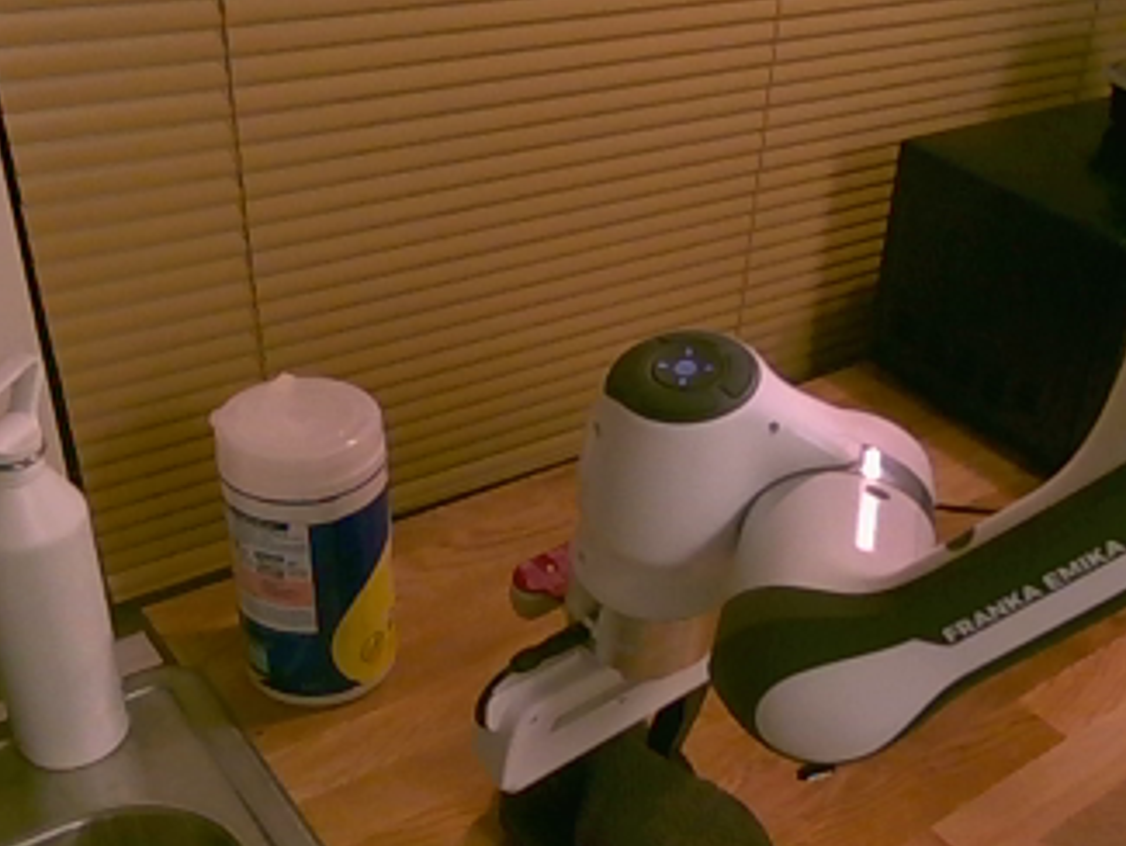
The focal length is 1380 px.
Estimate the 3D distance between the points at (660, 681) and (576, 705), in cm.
6.0
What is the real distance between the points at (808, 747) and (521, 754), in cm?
19.2
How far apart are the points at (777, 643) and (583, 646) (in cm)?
17.5
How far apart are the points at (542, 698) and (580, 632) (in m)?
0.039
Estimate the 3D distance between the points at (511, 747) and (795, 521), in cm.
20.8
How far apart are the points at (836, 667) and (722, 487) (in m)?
0.106
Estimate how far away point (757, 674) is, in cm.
59.4
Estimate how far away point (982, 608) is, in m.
0.561
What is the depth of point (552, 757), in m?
0.760
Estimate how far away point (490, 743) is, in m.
0.739
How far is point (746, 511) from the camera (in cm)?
66.8
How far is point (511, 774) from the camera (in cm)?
74.3
